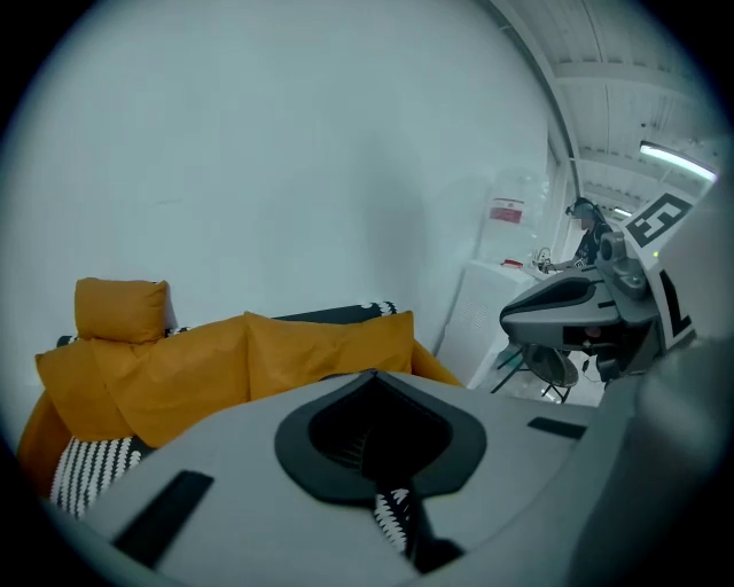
[INFO] the orange cushions at (229,355) distance to camera: 32 centimetres.
[INFO] closer one (the spot at (268,231), the spot at (240,334)): The spot at (240,334).
[INFO] depth excess of the spot at (418,313) over the spot at (254,334): 49 centimetres.
[INFO] nearer to lens (the spot at (431,276) / the spot at (411,341)): The spot at (411,341).
[INFO] distance from the spot at (240,334) to the orange cushions at (229,355): 6 centimetres.
[INFO] the spot at (254,334)–the spot at (431,276) distance: 70 centimetres.
[INFO] 3D distance between the spot at (418,313) and the spot at (474,306): 29 centimetres.
